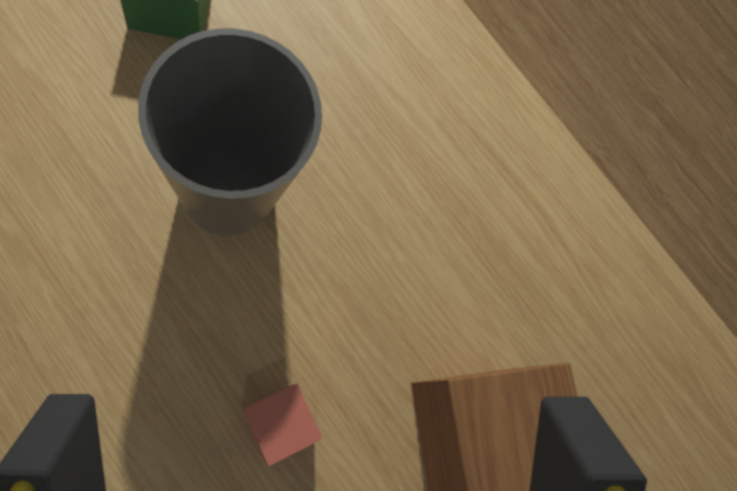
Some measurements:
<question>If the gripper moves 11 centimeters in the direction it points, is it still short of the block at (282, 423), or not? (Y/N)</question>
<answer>Y.</answer>
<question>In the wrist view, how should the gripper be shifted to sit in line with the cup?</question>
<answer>That's 4.5 centimeters to the left and 2.0 centimeters up.</answer>
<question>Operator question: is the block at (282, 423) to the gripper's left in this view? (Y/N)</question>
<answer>Y.</answer>
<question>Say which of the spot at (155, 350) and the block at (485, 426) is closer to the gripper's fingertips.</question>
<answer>The block at (485, 426) — that one's closer.</answer>
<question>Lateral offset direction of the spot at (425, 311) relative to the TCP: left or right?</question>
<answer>Right, that's it.</answer>
